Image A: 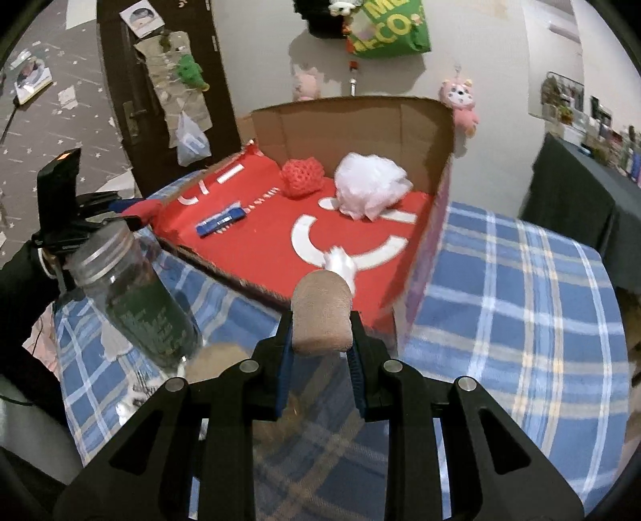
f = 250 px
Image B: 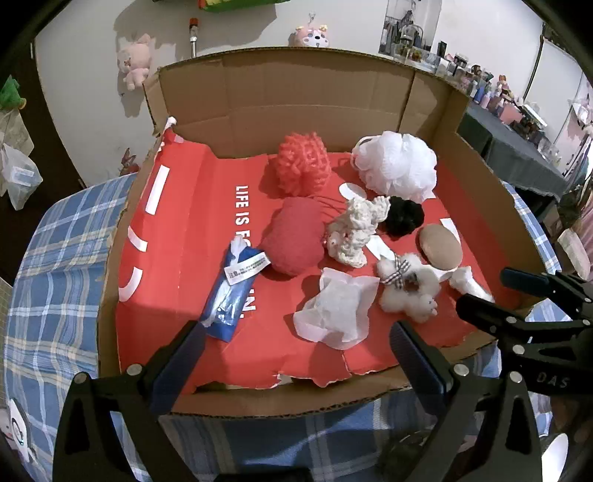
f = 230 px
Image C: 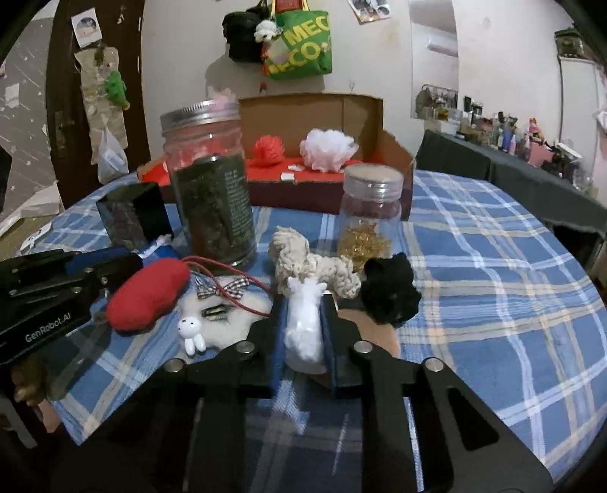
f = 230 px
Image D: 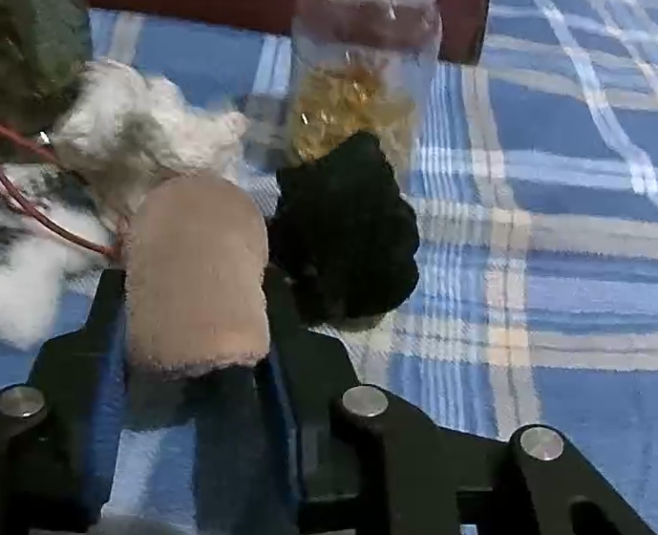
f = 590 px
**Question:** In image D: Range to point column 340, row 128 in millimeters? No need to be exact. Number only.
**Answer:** 171

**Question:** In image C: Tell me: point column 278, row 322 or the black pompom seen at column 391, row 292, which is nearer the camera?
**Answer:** point column 278, row 322

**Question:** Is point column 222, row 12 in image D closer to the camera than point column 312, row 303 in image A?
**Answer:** No

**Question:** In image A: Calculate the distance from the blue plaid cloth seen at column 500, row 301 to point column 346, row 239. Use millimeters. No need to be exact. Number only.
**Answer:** 178

